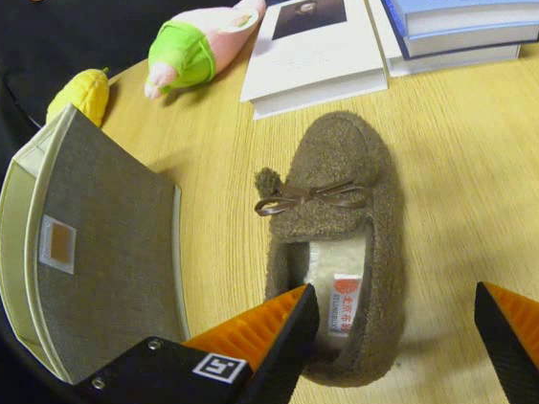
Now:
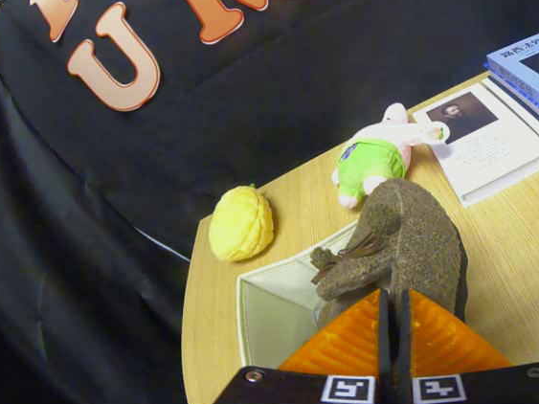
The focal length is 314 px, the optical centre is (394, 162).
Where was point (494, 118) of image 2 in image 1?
[342, 20]
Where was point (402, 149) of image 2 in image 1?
[211, 38]
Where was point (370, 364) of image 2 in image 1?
on the gripper
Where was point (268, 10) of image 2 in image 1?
out of view
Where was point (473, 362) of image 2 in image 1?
on the gripper
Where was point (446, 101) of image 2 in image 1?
out of view
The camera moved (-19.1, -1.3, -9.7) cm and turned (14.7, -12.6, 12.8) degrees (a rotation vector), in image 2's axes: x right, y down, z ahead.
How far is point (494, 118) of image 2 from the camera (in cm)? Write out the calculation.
Same point in image 1: (342, 20)
Lens distortion: too large to triangulate
Depth ≈ 53.1 cm
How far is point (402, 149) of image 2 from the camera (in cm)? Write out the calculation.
Same point in image 1: (211, 38)
Lens distortion: too large to triangulate
Depth ≈ 49.8 cm
